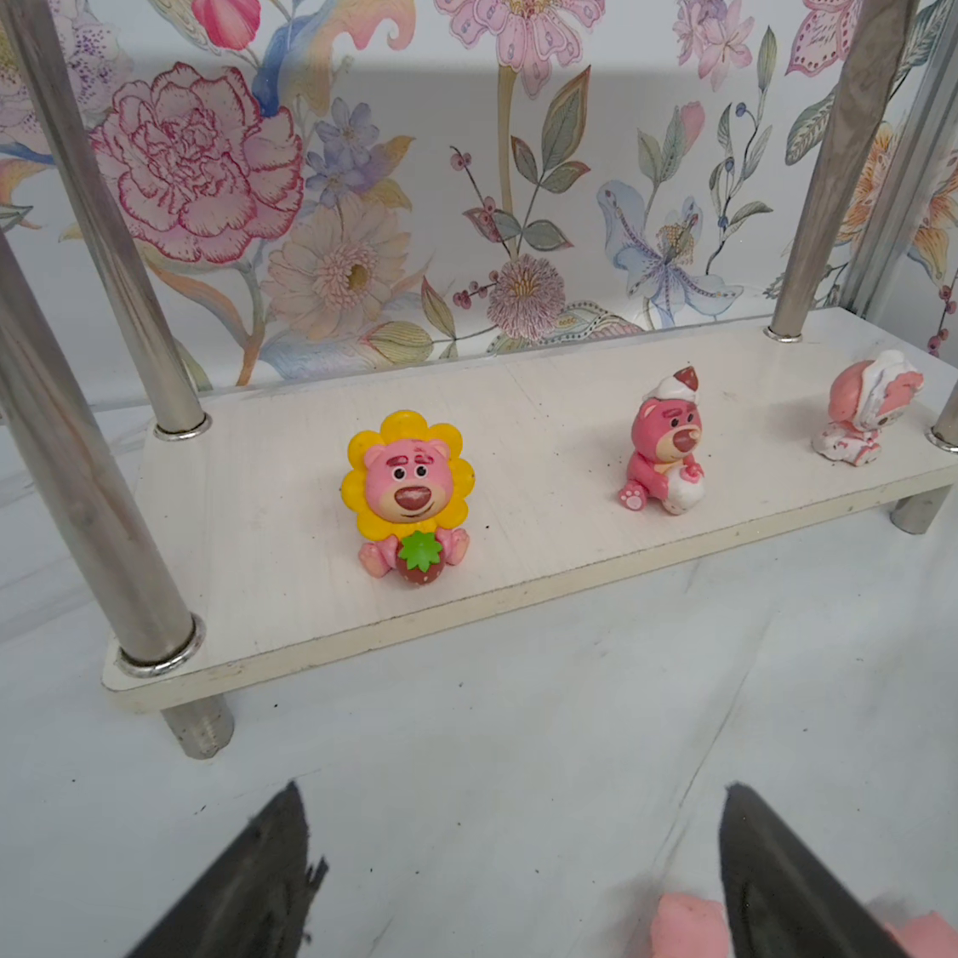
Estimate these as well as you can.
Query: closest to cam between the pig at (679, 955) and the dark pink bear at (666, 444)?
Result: Closer: the pig
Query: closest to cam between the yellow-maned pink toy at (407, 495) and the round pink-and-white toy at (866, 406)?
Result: Closer: the yellow-maned pink toy
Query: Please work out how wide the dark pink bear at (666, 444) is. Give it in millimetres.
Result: About 34 millimetres across.
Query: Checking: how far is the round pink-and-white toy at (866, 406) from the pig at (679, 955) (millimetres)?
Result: My estimate is 260 millimetres.
